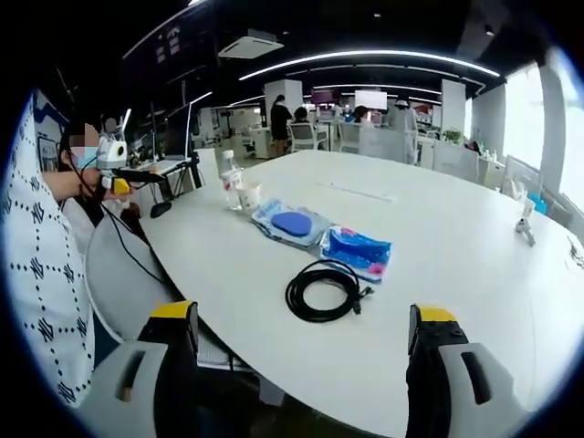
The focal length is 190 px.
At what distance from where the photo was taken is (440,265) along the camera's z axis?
1.036 feet

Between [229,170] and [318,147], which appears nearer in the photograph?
[229,170]

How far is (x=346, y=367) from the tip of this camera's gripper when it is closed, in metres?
0.147

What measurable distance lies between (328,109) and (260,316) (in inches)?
163.42

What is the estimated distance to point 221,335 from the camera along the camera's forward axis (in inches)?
9.04

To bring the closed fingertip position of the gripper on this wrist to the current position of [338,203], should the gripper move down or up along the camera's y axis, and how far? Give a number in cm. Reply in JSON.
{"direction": "up", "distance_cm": 11.5}

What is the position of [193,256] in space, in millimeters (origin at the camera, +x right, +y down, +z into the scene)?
(-244, 78, 385)

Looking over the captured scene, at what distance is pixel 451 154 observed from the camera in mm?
1151

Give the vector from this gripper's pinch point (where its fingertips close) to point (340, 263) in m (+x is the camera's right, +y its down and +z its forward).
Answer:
(0.059, 0.017, 0.206)

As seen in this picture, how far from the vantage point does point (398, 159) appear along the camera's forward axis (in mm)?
1524

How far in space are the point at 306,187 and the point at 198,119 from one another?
5555mm

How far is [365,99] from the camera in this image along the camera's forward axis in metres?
2.833

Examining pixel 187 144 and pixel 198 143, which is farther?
pixel 198 143

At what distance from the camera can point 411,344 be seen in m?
0.074

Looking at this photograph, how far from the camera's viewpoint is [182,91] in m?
0.620

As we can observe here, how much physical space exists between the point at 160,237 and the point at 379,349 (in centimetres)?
59.4

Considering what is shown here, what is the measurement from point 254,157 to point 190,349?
489.9 centimetres

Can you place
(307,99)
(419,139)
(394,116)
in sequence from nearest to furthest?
1. (394,116)
2. (419,139)
3. (307,99)

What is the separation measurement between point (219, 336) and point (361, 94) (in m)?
3.807

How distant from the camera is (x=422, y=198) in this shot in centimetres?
58.6

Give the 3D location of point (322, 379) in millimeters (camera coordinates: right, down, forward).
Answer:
(26, 191, 176)

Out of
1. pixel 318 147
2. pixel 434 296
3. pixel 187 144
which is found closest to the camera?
pixel 434 296

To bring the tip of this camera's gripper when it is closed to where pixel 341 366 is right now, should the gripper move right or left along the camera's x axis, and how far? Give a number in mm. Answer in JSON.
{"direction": "right", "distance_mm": 40}

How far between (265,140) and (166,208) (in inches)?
159.91

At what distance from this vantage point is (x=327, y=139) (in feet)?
11.940

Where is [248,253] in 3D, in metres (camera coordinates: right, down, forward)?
(-0.111, 0.065, 0.394)

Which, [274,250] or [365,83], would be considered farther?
[365,83]
